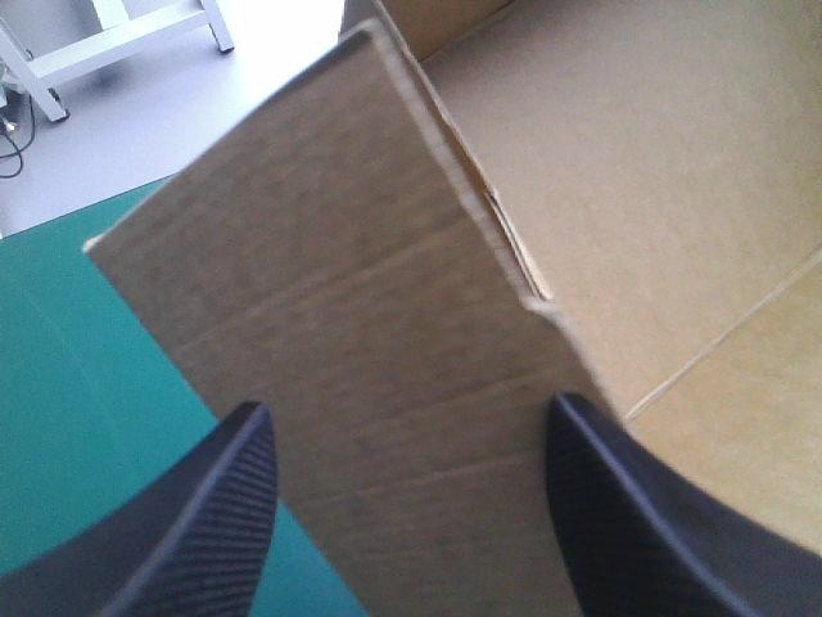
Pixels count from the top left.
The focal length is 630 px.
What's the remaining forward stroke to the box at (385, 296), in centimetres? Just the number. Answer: 1.2
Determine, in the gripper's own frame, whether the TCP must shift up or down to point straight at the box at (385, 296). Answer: up
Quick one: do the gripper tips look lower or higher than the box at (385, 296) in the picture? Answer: lower
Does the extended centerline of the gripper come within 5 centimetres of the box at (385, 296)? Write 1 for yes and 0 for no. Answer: 1
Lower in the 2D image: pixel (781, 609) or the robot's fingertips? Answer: pixel (781, 609)
